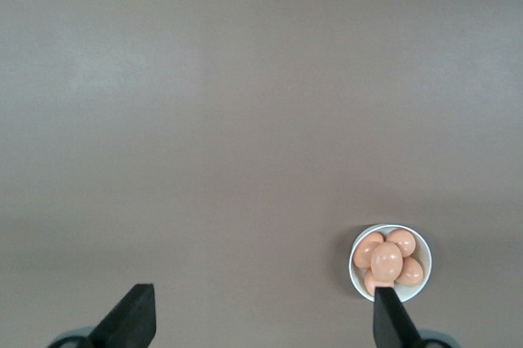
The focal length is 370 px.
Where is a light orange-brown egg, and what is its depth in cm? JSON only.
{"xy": [400, 236], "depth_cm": 53.1}
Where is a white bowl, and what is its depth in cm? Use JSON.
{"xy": [421, 254], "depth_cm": 54.5}
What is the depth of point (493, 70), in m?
0.549
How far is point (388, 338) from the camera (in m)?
0.124
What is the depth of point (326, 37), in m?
0.539
